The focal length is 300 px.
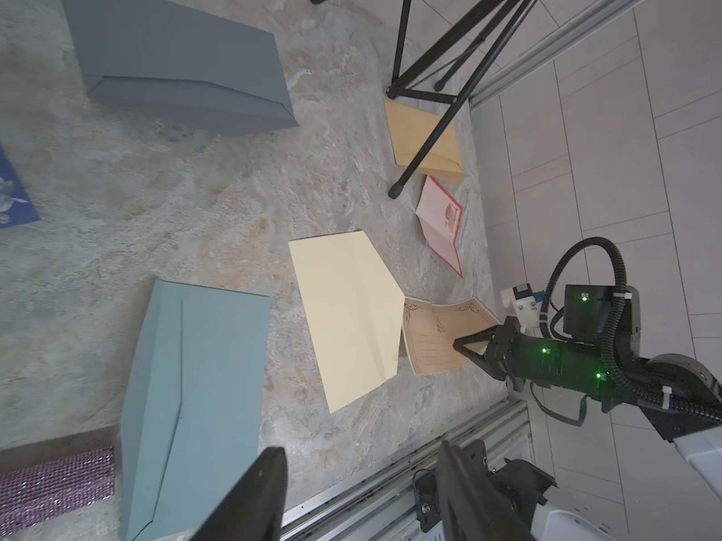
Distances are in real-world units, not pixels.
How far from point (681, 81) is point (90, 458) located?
91.7cm

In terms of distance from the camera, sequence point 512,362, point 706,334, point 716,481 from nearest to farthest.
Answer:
point 716,481
point 512,362
point 706,334

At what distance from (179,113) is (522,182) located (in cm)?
69.4

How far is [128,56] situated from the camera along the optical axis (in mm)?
311

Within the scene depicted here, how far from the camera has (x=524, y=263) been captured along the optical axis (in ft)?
2.351

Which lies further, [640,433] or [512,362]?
[640,433]

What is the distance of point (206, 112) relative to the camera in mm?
350

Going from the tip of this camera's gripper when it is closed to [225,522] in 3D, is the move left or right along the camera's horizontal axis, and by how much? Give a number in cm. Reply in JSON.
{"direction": "left", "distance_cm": 2.9}

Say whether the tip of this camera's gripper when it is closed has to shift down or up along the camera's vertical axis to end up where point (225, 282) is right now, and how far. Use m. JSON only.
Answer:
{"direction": "up", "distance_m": 0.041}

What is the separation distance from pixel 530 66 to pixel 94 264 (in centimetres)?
86.1

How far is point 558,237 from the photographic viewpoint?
0.663 metres

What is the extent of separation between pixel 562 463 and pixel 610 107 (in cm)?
70.5

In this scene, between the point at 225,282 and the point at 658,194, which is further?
the point at 658,194

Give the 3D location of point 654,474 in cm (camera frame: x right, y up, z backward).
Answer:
(55.1, -35.8, -54.2)

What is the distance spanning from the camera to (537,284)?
699mm

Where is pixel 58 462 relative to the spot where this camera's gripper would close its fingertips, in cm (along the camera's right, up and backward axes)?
(-22.6, -7.9, -12.7)

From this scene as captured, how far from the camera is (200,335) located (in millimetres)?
310

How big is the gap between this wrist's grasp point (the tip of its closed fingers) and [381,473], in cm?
40.5

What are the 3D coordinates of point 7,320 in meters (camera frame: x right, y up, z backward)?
(-0.269, -0.036, -0.230)

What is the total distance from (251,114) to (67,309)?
10.63 inches

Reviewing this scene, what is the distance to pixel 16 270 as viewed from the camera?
0.782ft

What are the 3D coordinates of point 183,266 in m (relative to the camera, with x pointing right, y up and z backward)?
(-0.181, 0.003, -0.311)

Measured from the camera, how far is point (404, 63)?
1.979 feet

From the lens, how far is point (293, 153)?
414 mm

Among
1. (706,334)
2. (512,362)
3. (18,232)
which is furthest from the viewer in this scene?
(706,334)

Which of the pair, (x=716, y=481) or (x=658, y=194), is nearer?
(x=716, y=481)

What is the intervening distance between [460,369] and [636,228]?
1.354ft
